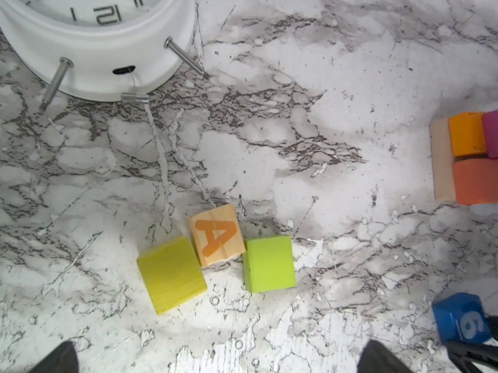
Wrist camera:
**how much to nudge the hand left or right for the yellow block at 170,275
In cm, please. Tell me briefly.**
I'd say 2.3 centimeters to the left.

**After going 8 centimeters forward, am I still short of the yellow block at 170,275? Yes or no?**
no

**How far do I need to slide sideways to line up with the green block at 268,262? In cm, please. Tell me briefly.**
Maybe 3.4 centimeters to the right.

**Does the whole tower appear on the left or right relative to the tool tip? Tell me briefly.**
right

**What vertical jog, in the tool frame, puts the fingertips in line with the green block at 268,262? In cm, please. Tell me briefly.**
Go 3.2 centimeters down.

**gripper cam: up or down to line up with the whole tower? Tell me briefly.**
Up, toward the whole tower.

